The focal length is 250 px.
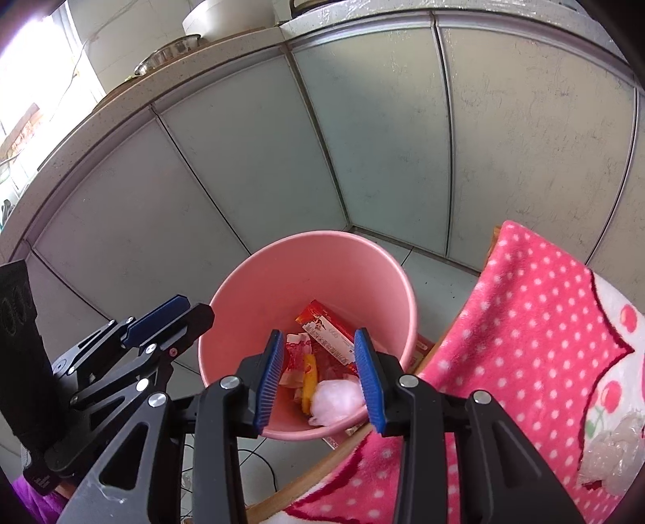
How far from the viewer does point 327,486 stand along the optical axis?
11.7cm

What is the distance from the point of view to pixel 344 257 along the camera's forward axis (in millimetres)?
287

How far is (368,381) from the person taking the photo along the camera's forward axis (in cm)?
8.7

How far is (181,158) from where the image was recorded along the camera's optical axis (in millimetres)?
394

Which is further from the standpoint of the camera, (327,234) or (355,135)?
(355,135)

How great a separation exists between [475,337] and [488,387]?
0.039 meters

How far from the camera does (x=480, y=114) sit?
319 mm

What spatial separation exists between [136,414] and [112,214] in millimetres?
453

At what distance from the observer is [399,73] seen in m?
0.354

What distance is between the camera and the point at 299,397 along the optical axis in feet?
1.051

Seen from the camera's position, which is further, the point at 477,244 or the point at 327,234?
the point at 477,244

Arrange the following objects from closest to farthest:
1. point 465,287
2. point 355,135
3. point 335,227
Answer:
point 355,135, point 465,287, point 335,227

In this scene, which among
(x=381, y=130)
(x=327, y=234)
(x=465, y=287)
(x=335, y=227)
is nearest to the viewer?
(x=327, y=234)

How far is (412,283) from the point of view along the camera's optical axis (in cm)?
72.7

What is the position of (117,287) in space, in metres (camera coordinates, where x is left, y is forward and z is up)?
(0.415, 0.378, -0.029)

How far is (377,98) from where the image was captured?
17.13 inches

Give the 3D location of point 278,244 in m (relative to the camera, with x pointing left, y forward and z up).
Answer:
(0.050, 0.288, 0.035)

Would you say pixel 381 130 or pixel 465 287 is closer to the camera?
pixel 381 130

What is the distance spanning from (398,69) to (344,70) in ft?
0.432

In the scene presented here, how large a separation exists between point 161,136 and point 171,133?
2.1cm

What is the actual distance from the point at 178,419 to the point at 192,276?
1.689 feet

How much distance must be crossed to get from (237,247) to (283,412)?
419mm

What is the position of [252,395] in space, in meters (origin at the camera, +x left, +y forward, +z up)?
(0.023, 0.074, -0.041)
